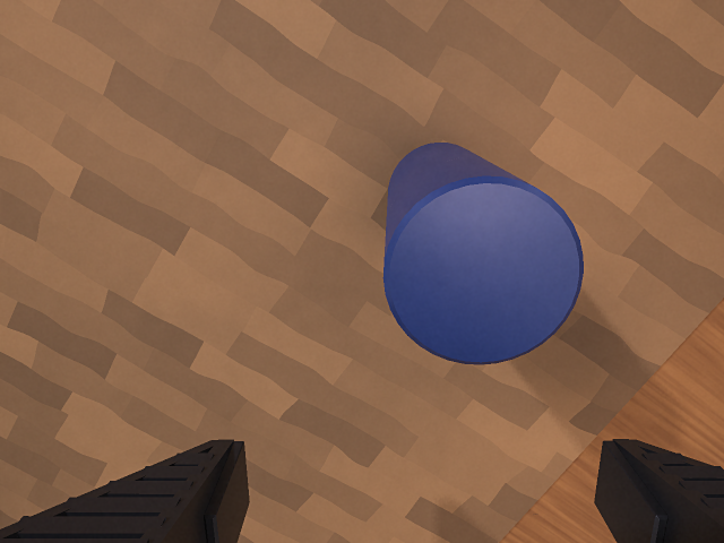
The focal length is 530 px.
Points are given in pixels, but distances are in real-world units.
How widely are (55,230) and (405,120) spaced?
118mm

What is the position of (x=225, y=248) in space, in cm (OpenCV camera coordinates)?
(-4.4, -0.8, 17.1)

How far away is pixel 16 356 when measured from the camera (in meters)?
0.187

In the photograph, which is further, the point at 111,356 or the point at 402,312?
the point at 111,356

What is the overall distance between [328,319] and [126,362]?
0.074m

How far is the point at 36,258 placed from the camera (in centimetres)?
17.5

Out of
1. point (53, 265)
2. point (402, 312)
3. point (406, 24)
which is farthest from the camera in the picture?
point (53, 265)

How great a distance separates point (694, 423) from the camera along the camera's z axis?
181 mm

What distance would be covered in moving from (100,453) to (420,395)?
0.400 feet

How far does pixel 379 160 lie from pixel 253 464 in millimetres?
120

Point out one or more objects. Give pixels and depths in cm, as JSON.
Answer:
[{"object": "cylinder", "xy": [476, 257], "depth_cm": 8.1}]

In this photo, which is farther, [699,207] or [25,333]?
[25,333]

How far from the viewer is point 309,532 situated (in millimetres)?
203

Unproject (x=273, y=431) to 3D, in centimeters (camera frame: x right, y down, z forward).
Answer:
(-3.2, 5.8, 19.0)

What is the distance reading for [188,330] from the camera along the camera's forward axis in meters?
0.180

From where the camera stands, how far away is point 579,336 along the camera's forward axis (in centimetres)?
17.3

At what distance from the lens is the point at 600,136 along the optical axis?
0.506ft

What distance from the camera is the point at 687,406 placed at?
0.589 feet
